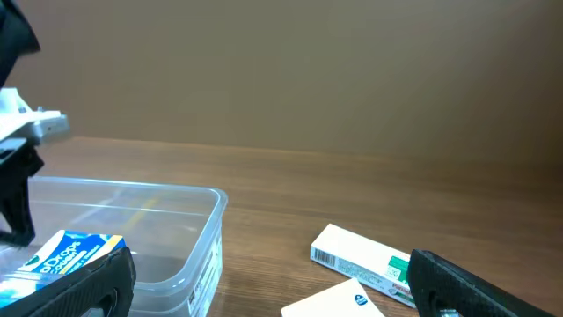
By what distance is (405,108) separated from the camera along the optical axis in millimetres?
571

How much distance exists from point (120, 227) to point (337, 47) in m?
0.462

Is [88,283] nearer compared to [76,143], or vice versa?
[88,283]

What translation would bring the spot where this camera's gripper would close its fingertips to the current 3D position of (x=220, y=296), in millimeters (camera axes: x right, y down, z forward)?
(-61, 111, 204)

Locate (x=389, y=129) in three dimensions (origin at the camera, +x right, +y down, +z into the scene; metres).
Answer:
(0.230, -0.059, 0.593)

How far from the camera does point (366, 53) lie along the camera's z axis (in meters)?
0.536

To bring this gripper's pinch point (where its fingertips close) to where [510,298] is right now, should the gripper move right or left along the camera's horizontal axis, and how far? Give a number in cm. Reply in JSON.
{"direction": "right", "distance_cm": 5.2}

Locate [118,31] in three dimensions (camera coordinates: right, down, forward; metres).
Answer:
(-0.331, -0.260, 0.582)

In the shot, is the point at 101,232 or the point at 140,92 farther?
the point at 140,92

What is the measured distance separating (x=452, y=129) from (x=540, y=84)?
0.523 ft

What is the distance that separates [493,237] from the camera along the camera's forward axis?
1.258 feet

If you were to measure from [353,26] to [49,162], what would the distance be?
0.662 metres

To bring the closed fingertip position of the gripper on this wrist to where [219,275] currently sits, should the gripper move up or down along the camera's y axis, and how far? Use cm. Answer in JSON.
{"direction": "down", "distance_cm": 9.5}

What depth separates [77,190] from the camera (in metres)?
0.311

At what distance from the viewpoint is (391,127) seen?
59.1 centimetres

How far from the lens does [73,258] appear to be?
29.9cm

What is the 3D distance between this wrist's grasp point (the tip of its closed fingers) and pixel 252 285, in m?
0.243

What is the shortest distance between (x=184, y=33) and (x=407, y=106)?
468mm

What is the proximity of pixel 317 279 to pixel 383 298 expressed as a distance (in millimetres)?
71

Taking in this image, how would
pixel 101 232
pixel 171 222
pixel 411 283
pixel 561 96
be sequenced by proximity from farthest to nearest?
pixel 561 96, pixel 101 232, pixel 171 222, pixel 411 283

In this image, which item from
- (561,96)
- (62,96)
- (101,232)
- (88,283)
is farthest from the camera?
(62,96)

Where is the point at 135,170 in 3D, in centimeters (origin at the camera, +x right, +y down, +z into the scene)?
(-27.9, 2.5, 55.2)

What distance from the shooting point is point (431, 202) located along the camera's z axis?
457 millimetres

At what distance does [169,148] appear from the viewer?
2.117 feet

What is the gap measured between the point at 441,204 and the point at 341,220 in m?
0.172

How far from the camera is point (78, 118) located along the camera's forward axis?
0.689m

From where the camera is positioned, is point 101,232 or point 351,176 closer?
point 101,232
